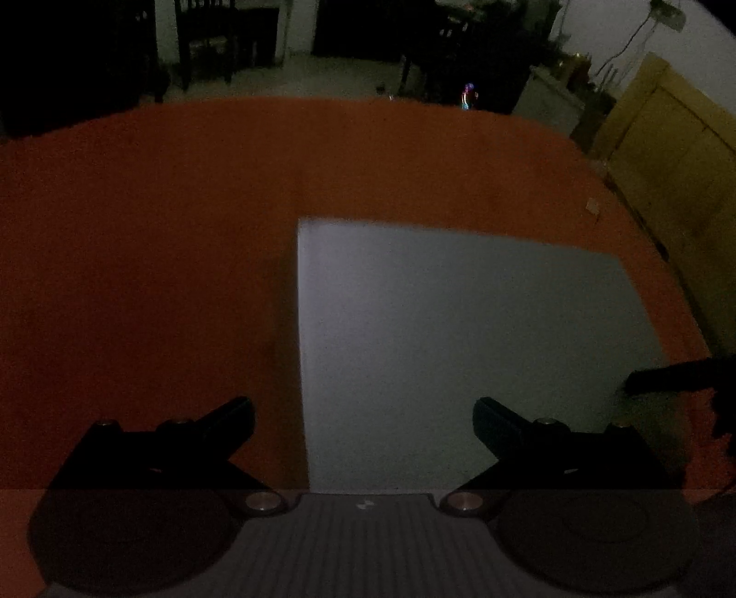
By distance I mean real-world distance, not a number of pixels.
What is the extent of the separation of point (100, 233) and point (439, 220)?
0.506m

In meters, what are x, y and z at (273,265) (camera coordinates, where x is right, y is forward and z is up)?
(-0.110, 0.389, 0.062)

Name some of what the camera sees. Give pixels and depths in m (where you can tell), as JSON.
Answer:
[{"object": "bench", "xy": [137, 229], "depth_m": 0.386}, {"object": "white sheet", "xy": [460, 331]}]

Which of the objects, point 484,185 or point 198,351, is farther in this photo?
point 484,185

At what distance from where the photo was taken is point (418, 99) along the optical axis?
5.784ft

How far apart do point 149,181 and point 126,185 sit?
0.046 metres

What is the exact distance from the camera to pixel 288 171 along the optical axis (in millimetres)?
501

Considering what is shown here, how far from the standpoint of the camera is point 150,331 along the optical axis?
31.5 centimetres

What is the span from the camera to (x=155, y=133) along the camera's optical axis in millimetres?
531

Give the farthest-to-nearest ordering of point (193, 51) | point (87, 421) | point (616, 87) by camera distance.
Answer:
point (193, 51) → point (616, 87) → point (87, 421)

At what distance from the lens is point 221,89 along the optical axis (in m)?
1.730

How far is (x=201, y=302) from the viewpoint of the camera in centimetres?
34.6

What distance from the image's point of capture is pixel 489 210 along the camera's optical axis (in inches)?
21.04

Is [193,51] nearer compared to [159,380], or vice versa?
[159,380]

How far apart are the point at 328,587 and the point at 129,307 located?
393mm

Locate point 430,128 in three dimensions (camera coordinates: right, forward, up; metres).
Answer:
(0.143, 0.683, 0.428)

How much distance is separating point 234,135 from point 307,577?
2.225 ft

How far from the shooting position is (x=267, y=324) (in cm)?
34.5
